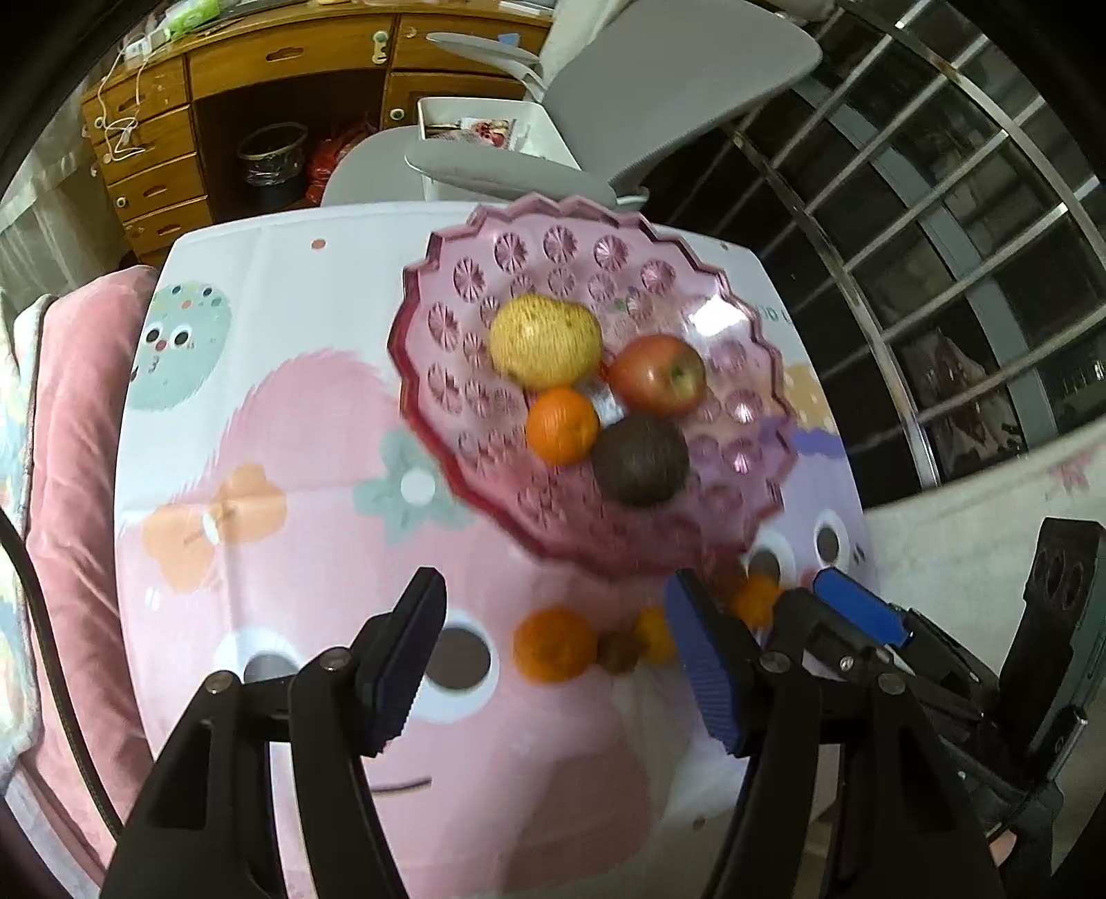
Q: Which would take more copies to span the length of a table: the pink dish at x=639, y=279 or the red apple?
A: The red apple.
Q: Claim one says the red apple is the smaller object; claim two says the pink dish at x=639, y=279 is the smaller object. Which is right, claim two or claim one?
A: Claim one.
